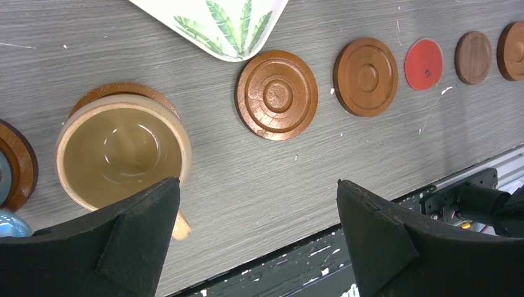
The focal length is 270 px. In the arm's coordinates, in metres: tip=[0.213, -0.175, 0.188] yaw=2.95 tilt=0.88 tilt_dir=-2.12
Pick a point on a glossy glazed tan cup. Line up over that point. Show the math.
Glossy glazed tan cup: at (124, 146)
Where the gripper would land: (202, 156)
Gap right in the image ≈ -0.079 m
Gap up in the image ≈ 0.014 m
Image right, in the arm's axes = (cos(yaw), sin(yaw)) = (cos(2.95), sin(2.95)) = (-0.982, 0.190)
Image up, in the arm's axes = (-sin(yaw), cos(yaw)) = (-0.190, -0.982)
Move = gap right × image right + gap up × image up = -0.079 × (-0.982, 0.190) + 0.014 × (-0.190, -0.982) = (0.075, -0.029) m
New position = tip + move = (0.213, -0.175) + (0.075, -0.029) = (0.288, -0.204) m
Distance to move = √(0.075² + (-0.029)²) = 0.080 m
Lined up before the move (within 0.02 m)? 0.080 ≥ 0.02, so no
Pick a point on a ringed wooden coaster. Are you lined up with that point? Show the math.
Ringed wooden coaster: at (364, 71)
Where the gripper would land: (202, 156)
Gap right in the image ≈ 0.228 m
Gap up in the image ≈ 0.115 m
Image right, in the arm's axes = (cos(yaw), sin(yaw)) = (cos(2.95), sin(2.95)) = (-0.982, 0.190)
Image up, in the arm's axes = (-sin(yaw), cos(yaw)) = (-0.190, -0.982)
Move = gap right × image right + gap up × image up = 0.228 × (-0.982, 0.190) + 0.115 × (-0.190, -0.982) = (-0.246, -0.070) m
New position = tip + move = (0.213, -0.175) + (-0.246, -0.070) = (-0.033, -0.245) m
Distance to move = √((-0.246)² + (-0.070)²) = 0.256 m
Lined up (within 0.02 m)? 0.256 ≥ 0.02, so no
